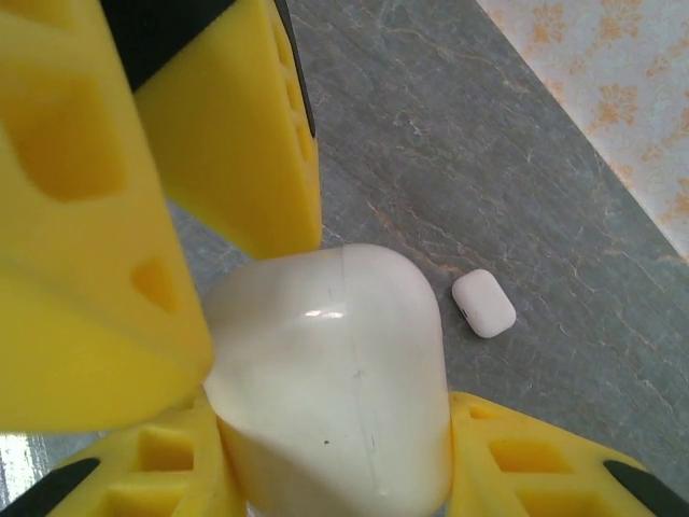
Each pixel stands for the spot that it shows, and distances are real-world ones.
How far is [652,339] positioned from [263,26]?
0.484m

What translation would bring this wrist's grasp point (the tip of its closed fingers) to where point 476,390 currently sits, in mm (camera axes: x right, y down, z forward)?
(109, 81, 265)

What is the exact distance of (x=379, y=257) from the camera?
2.87 inches

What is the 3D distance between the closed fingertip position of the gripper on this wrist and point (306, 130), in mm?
72

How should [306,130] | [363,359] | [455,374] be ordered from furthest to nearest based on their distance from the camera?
[455,374], [306,130], [363,359]

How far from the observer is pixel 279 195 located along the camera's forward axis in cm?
10.2

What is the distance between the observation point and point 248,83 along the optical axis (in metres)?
0.090

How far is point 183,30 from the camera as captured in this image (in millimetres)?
75

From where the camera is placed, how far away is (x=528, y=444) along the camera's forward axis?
0.225ft

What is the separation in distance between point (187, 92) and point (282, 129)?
0.070 feet

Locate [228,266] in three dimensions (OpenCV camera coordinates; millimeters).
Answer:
(-102, 10, 357)

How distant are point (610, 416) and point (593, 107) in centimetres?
37.4

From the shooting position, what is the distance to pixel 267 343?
0.218 feet

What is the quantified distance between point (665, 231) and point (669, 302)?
3.88 inches

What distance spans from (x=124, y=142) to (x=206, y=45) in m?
0.052

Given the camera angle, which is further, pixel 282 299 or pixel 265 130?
pixel 265 130

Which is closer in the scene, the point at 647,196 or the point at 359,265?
the point at 359,265

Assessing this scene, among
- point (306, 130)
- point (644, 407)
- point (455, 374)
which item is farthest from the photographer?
point (644, 407)

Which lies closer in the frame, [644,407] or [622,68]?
[644,407]

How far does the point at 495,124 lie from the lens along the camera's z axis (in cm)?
49.9

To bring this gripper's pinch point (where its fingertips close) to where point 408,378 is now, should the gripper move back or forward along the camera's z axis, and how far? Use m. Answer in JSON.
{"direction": "back", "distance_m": 0.025}

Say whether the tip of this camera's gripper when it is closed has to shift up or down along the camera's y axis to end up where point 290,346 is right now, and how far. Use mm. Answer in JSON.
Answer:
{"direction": "up", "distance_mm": 21}

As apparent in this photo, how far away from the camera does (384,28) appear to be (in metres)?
0.529

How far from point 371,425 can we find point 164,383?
0.117ft

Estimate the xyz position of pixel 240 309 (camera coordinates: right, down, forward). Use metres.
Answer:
(-0.018, 0.009, 0.070)

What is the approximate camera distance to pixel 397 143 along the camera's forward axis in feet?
1.487

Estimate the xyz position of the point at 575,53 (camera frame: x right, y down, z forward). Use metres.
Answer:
(0.286, -0.255, 0.526)
